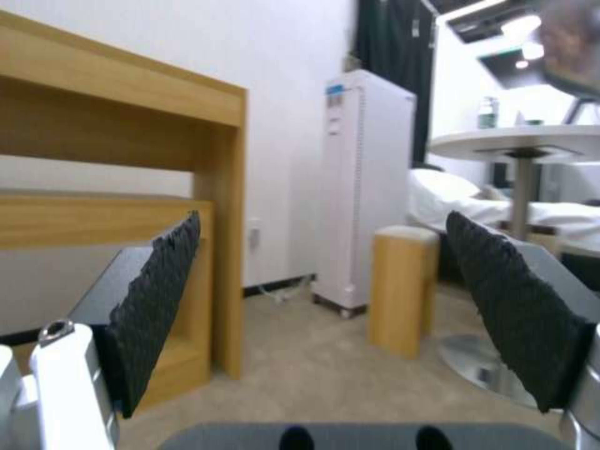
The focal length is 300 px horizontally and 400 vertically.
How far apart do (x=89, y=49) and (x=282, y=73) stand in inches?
46.71

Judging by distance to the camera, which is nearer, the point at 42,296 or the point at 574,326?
the point at 574,326

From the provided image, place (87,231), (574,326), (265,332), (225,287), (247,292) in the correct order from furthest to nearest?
(247,292) > (265,332) > (225,287) > (87,231) > (574,326)

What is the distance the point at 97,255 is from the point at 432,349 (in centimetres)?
140.0

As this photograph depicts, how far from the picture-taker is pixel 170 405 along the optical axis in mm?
863

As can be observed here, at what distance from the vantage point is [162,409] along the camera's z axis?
84.6 cm

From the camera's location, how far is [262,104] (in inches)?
66.70

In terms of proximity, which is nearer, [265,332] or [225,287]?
[225,287]

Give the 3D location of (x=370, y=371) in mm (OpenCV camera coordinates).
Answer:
(242, 392, 1051)

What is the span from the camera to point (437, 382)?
1003 millimetres

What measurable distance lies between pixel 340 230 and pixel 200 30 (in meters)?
0.979

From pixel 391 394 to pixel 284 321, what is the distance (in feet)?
1.954

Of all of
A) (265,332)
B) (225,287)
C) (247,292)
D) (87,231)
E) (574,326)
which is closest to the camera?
(574,326)

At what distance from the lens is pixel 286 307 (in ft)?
5.155

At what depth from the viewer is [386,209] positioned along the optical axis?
1.490 metres

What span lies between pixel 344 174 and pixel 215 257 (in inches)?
26.25

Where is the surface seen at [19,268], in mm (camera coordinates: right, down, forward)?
(-1025, 129, 1094)

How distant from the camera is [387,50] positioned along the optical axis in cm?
228.5

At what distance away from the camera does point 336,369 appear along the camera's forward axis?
3.481ft

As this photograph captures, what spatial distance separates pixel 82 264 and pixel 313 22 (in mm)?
1582

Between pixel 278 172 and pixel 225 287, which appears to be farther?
pixel 278 172

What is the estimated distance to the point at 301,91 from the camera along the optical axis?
6.103 ft

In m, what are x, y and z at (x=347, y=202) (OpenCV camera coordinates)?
(0.213, -0.065, 1.392)
